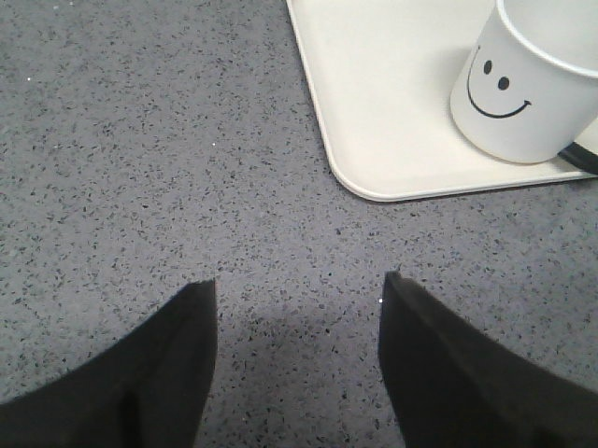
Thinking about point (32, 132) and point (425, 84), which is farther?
point (425, 84)

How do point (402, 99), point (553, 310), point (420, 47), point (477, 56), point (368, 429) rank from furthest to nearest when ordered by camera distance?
1. point (420, 47)
2. point (402, 99)
3. point (477, 56)
4. point (553, 310)
5. point (368, 429)

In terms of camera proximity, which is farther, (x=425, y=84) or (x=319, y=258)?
(x=425, y=84)

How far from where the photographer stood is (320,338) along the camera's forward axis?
242 millimetres

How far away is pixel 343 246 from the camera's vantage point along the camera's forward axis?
270mm

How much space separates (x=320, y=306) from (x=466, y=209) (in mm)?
116

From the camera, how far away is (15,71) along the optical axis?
311mm

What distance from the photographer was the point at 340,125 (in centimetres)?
31.5

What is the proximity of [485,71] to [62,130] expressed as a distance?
0.26 metres

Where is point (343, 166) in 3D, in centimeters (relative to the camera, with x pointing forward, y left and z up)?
(29.6, -2.8, 2.4)

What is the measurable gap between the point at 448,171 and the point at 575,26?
0.11 metres

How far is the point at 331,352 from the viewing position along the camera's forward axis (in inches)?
9.40

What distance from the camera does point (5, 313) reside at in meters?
0.23

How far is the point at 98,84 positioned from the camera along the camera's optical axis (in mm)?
313

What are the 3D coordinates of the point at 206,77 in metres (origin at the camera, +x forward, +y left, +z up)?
(0.326, 0.067, 0.089)

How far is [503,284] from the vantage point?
26.8 centimetres

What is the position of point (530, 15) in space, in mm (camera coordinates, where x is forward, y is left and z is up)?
(275, -137, 112)

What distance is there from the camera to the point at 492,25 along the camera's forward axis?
263 millimetres

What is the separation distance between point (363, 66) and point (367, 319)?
0.633 ft

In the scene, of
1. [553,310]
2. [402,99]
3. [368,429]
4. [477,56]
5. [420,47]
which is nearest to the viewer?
[368,429]

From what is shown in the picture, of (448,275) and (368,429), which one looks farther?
(448,275)

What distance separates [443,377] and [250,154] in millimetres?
230

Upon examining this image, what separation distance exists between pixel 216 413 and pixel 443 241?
0.16 m
